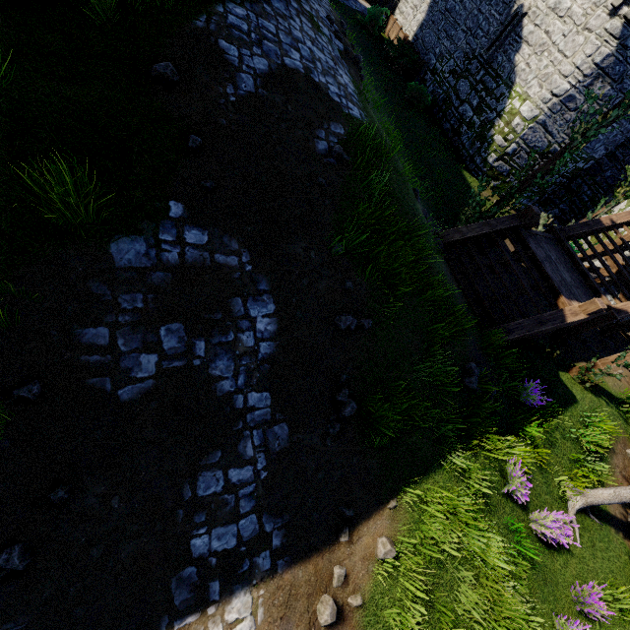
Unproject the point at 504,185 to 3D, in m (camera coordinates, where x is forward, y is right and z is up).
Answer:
(17.16, 10.32, 7.05)

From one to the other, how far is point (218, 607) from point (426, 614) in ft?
10.6

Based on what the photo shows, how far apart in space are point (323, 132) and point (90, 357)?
17.5 ft

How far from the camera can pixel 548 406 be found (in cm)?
766

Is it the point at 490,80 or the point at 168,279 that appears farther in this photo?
the point at 490,80

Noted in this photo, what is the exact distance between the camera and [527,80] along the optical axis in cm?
1502

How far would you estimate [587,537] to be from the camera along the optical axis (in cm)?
712

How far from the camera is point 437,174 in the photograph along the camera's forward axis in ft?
47.1

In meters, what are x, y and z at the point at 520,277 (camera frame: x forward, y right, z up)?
(8.40, 5.47, 1.01)

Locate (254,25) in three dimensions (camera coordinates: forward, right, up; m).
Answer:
(5.76, -1.11, 5.30)

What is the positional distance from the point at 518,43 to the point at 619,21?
4.04 meters

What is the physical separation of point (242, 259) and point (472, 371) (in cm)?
497

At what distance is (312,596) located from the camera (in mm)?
4254

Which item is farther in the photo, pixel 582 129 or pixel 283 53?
pixel 582 129

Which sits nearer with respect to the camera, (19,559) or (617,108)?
(19,559)

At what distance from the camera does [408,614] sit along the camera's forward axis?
4582mm

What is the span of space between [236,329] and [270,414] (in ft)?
4.28

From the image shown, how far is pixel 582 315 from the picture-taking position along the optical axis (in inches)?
307

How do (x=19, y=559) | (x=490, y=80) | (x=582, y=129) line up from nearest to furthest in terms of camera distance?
(x=19, y=559)
(x=582, y=129)
(x=490, y=80)

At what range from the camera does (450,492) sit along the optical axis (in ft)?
17.7

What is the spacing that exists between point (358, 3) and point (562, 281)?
26.6m

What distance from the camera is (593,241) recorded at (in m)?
16.2

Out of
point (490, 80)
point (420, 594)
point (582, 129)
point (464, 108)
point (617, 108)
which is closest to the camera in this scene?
point (420, 594)
